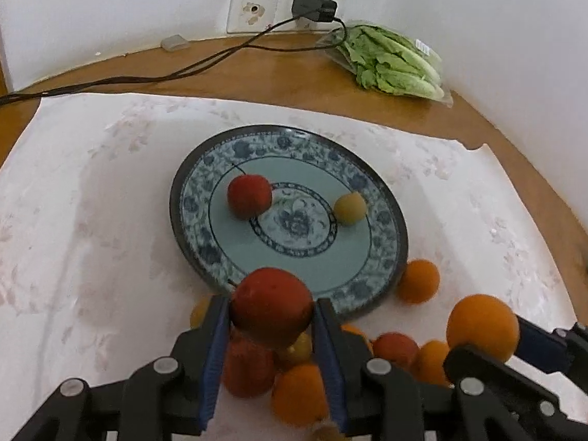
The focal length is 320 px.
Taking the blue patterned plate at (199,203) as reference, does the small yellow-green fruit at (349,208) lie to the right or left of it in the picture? right
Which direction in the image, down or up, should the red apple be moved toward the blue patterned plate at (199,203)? up
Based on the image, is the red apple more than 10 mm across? Yes
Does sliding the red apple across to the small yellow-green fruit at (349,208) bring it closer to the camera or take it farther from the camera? farther
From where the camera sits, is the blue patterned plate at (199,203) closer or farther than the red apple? farther
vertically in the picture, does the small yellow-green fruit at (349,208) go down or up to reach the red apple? down
